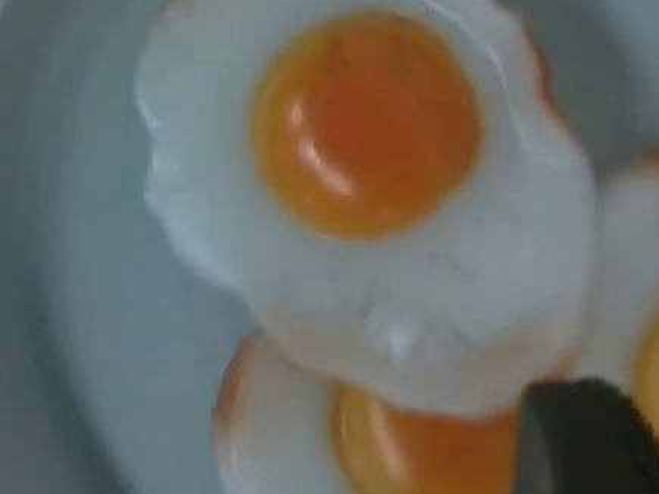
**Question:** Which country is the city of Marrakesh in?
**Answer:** Morocco

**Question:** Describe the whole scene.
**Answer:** Three fried eggs with orange yolks, possibly toy ones, lie overlapping on a pale, rounded surface like a plate or bowl. One is in full view near the top, while the other two are partly hidden or cut off by the edge. A dark gripper tip shows at the bottom right, and the picture is dim and slightly blurry.

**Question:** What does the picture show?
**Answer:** It shows a close-up of fried eggs with glossy orange yolks on a pale dish, with a dark gripper tip at the bottom right corner.

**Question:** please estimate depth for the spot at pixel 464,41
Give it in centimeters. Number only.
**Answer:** 23.5

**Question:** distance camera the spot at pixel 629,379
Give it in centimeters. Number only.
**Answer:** 24.0

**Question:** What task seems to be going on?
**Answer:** The gripper seems to be reaching in to pick up or move one of the fried eggs.

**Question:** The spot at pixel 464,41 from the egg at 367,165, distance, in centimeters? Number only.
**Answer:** 2.7

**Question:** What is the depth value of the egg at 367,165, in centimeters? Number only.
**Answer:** 23.0

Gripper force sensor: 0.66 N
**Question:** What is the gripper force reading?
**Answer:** The gripper force sensor reads 0.66 N.

